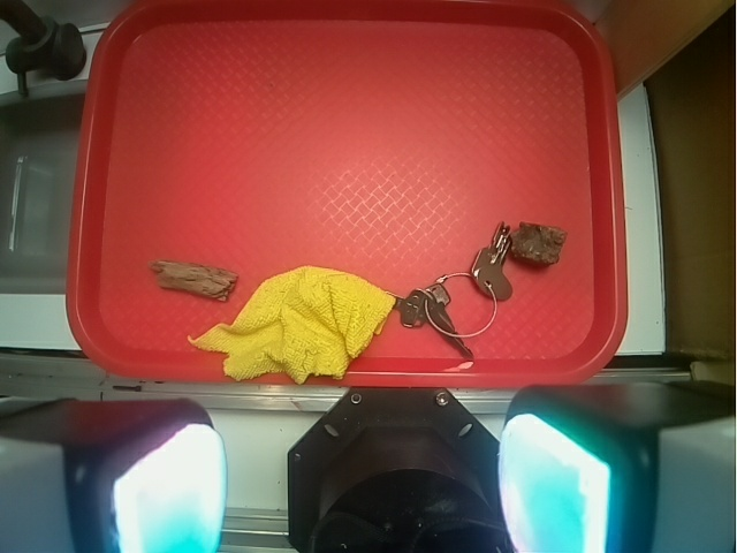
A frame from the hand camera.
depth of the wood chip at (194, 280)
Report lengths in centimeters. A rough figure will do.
Somewhere near 28 cm.
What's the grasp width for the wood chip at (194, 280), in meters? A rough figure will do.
That'd be about 0.02 m.
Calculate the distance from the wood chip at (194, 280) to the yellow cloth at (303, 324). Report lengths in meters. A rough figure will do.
Straight line: 0.09 m.
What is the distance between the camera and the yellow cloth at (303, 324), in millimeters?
Depth: 263 mm.
